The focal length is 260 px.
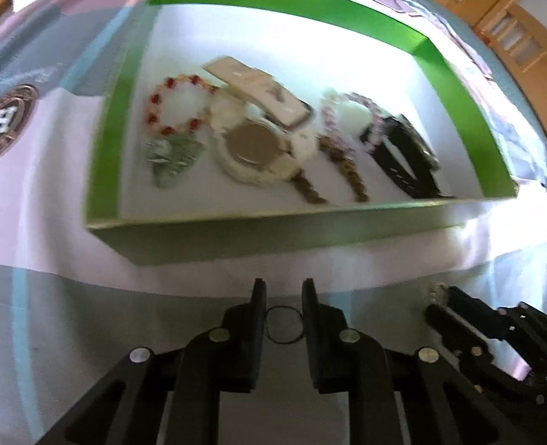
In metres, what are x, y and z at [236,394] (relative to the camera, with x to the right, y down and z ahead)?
(-0.020, 0.092, 0.116)

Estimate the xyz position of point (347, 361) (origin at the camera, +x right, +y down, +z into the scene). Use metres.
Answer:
(0.023, 0.044, 0.071)

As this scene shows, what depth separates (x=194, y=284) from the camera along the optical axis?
0.130 m

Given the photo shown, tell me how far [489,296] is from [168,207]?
0.304m

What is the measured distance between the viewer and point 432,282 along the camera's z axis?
0.176 meters

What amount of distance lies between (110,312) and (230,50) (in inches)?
8.63

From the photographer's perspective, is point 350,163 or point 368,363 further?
point 350,163

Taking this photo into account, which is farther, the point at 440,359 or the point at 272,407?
the point at 272,407

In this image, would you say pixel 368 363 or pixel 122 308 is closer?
pixel 368 363

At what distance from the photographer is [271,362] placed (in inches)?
5.02

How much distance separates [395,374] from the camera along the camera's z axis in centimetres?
6.5

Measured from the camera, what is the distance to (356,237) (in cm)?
14.5

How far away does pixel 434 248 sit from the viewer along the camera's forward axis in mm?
186

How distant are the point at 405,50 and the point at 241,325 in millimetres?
313

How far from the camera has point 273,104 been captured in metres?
0.110

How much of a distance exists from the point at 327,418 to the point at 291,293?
84 millimetres

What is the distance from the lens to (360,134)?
0.199 m

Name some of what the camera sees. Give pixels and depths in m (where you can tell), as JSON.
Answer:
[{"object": "thin dark ring", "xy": [283, 325]}, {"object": "pink bead bracelet", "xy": [346, 116]}, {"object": "green box", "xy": [458, 102], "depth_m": 0.187}, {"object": "black watch", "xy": [404, 154], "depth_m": 0.196}, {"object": "round brown logo", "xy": [2, 122]}, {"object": "red bead bracelet", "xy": [174, 104]}]
